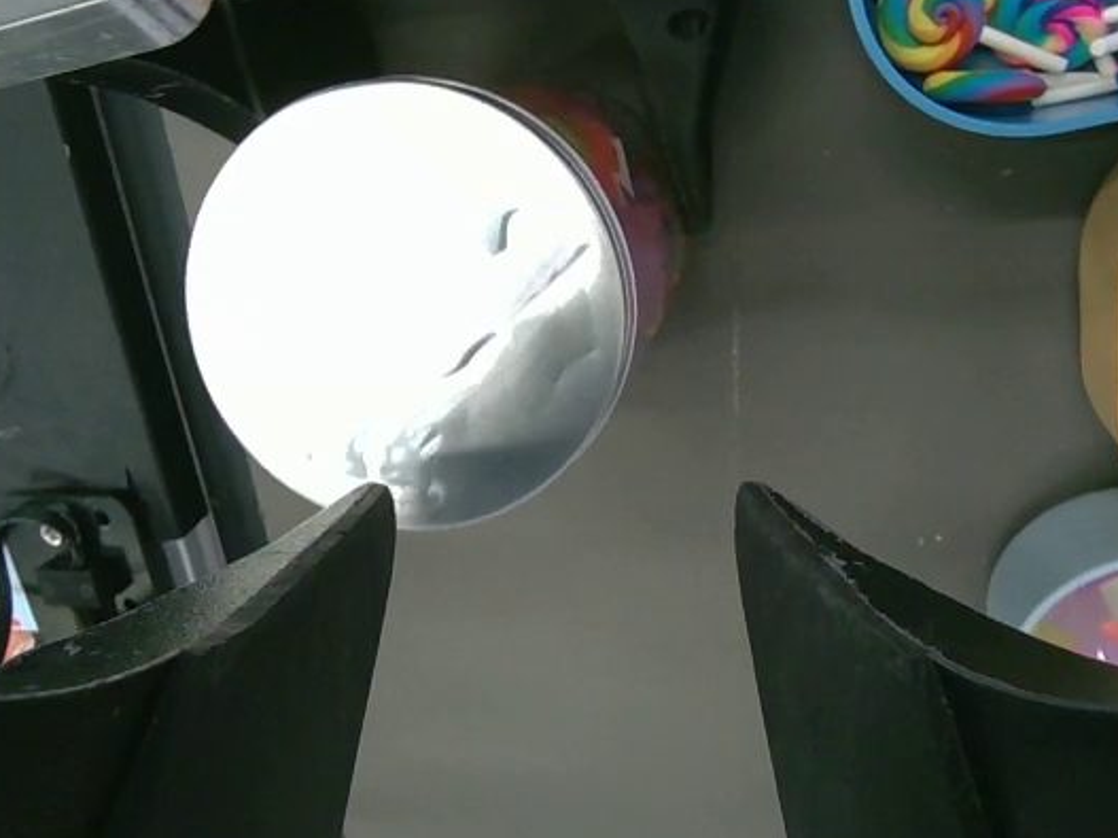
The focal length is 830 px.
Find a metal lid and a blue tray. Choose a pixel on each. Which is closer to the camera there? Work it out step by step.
Metal lid: at (410, 283), depth ≈ 15.1 cm
Blue tray: at (1015, 119), depth ≈ 18.0 cm
Compare the depths: 15.1 < 18.0
Closer: metal lid
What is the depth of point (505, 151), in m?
0.144
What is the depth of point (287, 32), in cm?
20.0
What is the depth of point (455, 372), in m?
0.153
